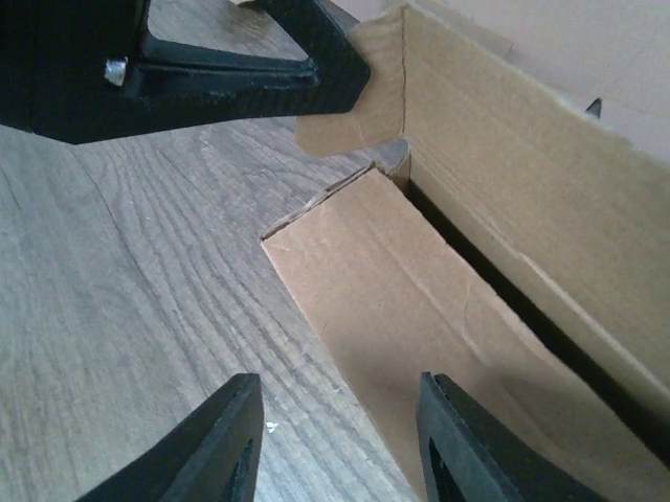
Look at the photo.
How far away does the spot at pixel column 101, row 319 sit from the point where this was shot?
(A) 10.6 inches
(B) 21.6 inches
A
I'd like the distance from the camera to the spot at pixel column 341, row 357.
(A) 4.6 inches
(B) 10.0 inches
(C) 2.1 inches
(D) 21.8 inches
A
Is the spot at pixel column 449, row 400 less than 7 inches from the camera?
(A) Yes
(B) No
A
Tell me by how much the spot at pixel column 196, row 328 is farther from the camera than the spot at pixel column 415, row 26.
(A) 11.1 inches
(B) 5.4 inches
B
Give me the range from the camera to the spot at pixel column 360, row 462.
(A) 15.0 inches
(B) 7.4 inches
B
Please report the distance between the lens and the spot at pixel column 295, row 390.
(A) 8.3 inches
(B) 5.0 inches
A
